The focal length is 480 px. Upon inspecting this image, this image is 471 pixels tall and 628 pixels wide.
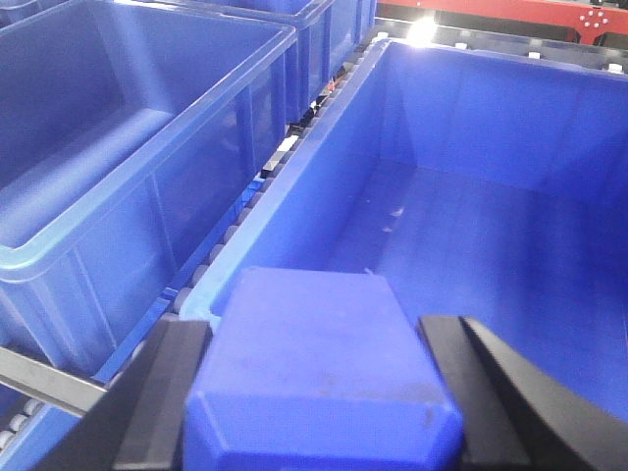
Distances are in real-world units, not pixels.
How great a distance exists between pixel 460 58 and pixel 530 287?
0.278 meters

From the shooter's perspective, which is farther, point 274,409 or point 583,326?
point 583,326

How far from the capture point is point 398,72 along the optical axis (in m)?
0.613

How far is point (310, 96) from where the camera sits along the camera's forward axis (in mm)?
763

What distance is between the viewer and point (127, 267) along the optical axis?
0.447 metres

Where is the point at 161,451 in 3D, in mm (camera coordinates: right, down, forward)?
(-22, 34, 71)

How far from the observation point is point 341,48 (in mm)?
861

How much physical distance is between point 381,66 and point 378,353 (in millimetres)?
547

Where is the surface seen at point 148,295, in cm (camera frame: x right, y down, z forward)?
(-16.7, 7.8, 49.2)

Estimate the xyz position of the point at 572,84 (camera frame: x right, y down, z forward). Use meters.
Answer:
(0.290, -0.150, 0.550)

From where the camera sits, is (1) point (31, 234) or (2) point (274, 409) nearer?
(2) point (274, 409)

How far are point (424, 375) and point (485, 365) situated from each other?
0.021m

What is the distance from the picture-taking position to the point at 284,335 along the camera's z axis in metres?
0.088

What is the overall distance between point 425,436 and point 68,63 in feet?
2.616

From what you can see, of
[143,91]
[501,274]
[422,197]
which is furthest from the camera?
[143,91]

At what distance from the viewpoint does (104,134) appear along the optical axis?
76.3 cm

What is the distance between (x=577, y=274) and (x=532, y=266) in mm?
46

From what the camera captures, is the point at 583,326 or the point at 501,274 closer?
the point at 583,326

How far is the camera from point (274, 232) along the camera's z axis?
1.229 ft

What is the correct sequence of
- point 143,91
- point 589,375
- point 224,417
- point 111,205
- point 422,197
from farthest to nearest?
1. point 143,91
2. point 422,197
3. point 589,375
4. point 111,205
5. point 224,417

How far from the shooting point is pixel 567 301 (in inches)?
19.91

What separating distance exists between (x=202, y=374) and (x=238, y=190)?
0.549 meters

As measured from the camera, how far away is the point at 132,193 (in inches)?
16.38
